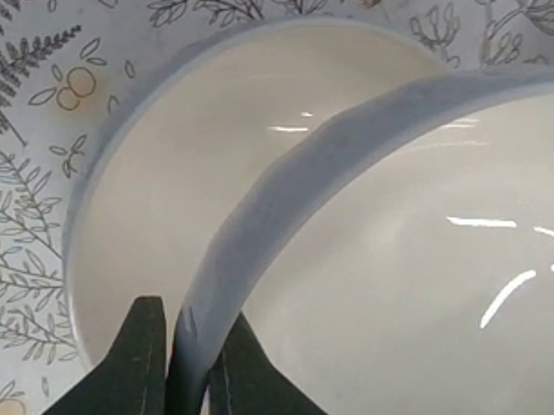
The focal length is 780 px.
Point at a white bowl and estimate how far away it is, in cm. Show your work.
Pixel: (239, 98)
Endpoints: (65, 281), (349, 22)
Size in the image = √((349 − 65)² + (281 − 22)²) = 384 px
Physical size ≈ 12.0 cm
Distance from the camera = focal length × physical size ÷ size in the image = 780 × 12.0 ÷ 384 = 24.4 cm
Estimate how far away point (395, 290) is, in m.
0.168
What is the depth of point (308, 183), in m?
0.119
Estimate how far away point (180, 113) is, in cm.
23.0
